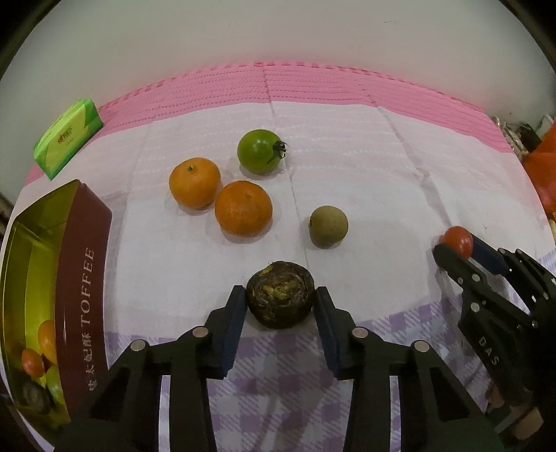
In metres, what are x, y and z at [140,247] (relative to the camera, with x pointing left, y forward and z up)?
(0.109, 0.143, -0.010)

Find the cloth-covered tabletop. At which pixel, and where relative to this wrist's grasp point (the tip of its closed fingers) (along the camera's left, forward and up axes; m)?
[365, 180], offset (-0.076, 0.043, 0.082)

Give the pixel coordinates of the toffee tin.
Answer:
(83, 278)

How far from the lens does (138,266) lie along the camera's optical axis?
0.446 feet

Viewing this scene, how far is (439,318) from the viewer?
12.1cm

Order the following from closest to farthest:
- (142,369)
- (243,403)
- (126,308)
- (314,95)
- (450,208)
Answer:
1. (142,369)
2. (243,403)
3. (126,308)
4. (450,208)
5. (314,95)

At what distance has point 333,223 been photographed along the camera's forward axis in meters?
0.132

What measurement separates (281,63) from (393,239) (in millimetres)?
341

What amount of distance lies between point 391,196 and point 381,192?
0.010 metres

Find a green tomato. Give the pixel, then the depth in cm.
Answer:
[260, 151], 15.0 cm

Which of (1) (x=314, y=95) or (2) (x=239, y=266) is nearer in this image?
(2) (x=239, y=266)

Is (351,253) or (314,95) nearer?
(351,253)

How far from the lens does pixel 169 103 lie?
9.28 inches

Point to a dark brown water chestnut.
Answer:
[279,295]

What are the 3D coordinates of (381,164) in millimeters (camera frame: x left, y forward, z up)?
(-99, 183, 68)

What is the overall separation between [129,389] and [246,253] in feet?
0.365

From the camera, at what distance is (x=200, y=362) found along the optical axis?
0.208 ft

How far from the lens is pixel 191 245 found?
145 mm

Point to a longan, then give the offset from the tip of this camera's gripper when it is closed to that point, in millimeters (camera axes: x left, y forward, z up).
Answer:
(328, 226), offset (-31, 1, 40)

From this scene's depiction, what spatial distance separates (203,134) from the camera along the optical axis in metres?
0.199

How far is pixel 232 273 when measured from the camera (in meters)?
0.137

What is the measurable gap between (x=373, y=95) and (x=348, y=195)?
21.8 cm
